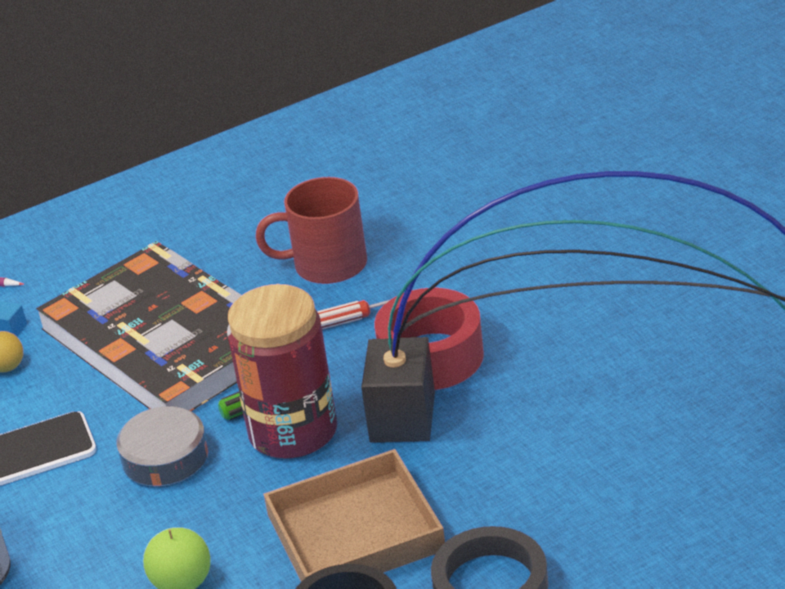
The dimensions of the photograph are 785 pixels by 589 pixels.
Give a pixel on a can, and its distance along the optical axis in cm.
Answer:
(162, 446), 181.5 cm

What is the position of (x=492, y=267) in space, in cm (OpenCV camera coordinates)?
(10.8, -3.0, 204.8)

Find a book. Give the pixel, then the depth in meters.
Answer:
(150,328), 1.978 meters

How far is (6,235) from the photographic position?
86.61 inches

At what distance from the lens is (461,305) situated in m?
1.920

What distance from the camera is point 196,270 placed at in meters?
2.052

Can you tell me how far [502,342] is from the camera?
76.48 inches

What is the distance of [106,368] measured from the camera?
6.421ft

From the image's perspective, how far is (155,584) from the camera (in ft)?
5.519

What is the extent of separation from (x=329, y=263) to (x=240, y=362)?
0.293m

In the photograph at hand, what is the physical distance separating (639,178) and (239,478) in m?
0.623

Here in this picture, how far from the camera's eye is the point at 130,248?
2.151 metres

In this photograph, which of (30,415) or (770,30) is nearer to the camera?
(30,415)

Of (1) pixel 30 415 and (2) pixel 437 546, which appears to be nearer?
(2) pixel 437 546

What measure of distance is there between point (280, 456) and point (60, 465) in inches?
8.66

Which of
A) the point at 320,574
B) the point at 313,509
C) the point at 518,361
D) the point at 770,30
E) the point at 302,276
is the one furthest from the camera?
the point at 770,30

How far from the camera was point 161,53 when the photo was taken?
3.981m

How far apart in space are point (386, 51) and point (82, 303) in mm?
1952

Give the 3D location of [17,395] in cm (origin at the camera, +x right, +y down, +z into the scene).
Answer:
(-38.6, 10.4, 195.8)
